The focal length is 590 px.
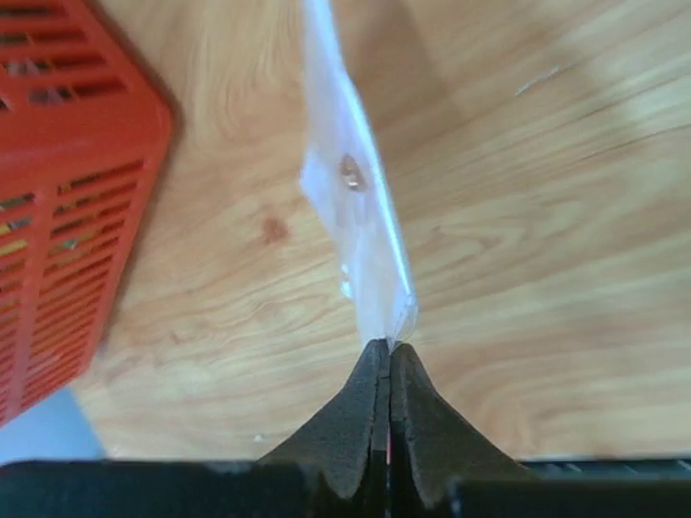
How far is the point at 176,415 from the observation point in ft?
1.282

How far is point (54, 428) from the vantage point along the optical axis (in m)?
0.548

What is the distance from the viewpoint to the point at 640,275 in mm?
156

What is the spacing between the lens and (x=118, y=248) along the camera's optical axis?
1.022ft

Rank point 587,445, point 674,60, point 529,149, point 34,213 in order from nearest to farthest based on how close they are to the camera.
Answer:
point 674,60, point 529,149, point 587,445, point 34,213

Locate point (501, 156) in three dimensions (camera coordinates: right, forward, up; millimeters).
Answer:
(47, 173, 31)

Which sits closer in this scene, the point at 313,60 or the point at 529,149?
the point at 529,149

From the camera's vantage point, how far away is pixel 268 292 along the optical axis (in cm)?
27.4

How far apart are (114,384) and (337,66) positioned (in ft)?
1.108

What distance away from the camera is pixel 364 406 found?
0.098 metres

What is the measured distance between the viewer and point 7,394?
35.7 centimetres

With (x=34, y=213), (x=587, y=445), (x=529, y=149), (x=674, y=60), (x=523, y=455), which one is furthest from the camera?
(x=34, y=213)

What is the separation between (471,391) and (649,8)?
136 mm

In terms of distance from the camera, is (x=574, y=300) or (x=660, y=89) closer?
(x=660, y=89)

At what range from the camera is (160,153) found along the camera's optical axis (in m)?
0.264

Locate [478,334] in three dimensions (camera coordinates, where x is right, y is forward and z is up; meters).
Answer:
(0.047, 0.202, -0.027)

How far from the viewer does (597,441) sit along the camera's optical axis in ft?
0.603

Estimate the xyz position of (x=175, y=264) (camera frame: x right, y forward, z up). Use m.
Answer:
(-0.089, 0.319, -0.003)

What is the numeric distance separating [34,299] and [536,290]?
0.233 metres

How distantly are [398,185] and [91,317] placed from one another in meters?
0.239

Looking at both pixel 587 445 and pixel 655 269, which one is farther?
pixel 587 445

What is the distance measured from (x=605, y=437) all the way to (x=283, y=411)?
0.169m
